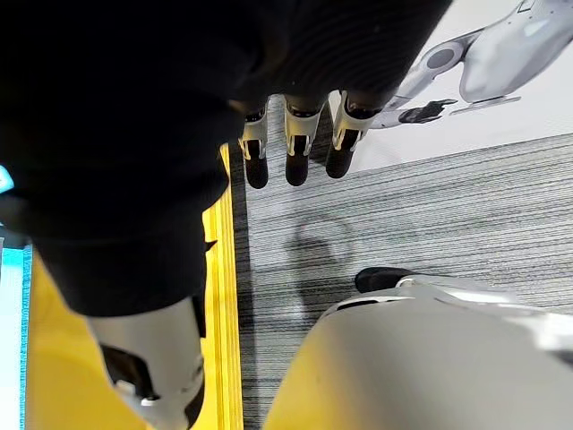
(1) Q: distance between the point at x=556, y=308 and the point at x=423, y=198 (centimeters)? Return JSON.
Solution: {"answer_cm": 27.6}
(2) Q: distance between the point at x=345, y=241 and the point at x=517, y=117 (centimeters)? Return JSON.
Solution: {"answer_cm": 34.5}
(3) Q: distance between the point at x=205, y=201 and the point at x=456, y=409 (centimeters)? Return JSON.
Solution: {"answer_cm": 11.9}
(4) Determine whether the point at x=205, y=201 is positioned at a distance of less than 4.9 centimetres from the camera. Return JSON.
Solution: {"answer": false}
